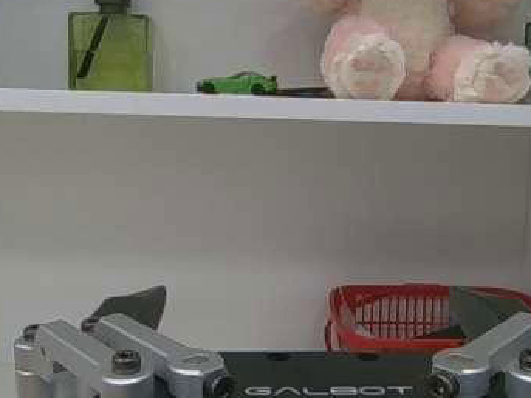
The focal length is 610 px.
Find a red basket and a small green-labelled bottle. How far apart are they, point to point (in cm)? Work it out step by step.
Red basket: pixel (373, 316), depth ≈ 75.7 cm
Small green-labelled bottle: pixel (112, 37), depth ≈ 69.1 cm
Offset in the image plane ≈ 45.4 cm
Depth offset = 75.7 − 69.1 = 6.6 cm
Straight-line distance = √(offset in the image plane² + depth offset²) = √(45.4² + 6.6²) = 45.9 cm
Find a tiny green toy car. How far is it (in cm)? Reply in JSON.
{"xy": [246, 81], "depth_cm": 60.0}
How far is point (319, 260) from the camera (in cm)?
76.5
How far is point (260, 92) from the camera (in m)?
0.58
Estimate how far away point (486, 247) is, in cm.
77.1
